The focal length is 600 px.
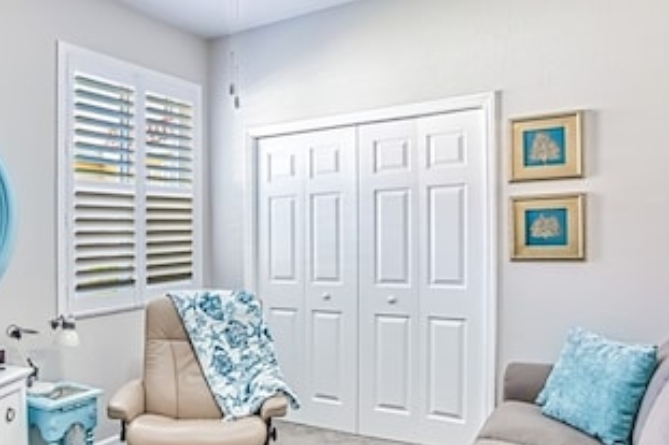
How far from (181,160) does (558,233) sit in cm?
246

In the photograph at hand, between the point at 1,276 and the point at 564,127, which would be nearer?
the point at 1,276

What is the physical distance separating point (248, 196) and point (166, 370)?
1.62m

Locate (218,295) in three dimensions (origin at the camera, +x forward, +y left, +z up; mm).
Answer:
(3446, 700, -436)

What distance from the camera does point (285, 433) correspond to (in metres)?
3.96

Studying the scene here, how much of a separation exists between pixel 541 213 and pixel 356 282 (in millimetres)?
1188

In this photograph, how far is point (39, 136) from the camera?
307cm

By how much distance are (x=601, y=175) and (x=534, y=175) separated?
1.02 ft

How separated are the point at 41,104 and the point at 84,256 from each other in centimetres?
90

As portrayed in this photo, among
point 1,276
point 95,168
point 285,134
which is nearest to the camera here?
point 1,276

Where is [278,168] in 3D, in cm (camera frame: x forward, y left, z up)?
(432, 43, 38)

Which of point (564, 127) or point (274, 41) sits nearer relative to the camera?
point (564, 127)

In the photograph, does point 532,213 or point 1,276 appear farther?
point 532,213

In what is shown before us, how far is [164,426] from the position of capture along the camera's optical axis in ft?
9.01

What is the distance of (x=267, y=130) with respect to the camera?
431 cm

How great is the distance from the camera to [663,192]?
10.8 feet

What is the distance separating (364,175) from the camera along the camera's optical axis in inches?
158

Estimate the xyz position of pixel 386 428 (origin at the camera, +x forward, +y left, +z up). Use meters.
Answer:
(3.89, -0.31, -1.34)

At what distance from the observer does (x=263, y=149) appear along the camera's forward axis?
439cm

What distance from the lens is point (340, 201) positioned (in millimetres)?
4098

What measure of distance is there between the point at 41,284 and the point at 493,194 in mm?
2598

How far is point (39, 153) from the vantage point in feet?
10.1

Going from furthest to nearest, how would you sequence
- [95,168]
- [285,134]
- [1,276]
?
[285,134] > [95,168] > [1,276]
